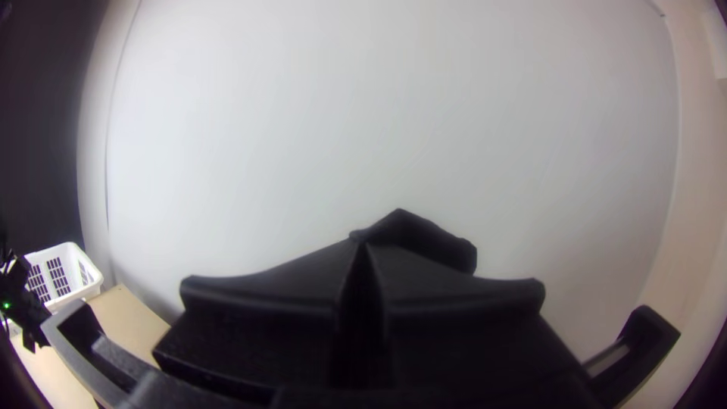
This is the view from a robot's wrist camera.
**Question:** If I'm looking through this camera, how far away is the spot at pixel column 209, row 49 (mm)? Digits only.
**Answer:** 501

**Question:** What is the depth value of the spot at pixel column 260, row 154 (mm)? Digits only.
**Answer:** 483

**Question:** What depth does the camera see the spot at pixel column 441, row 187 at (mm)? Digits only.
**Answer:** 428

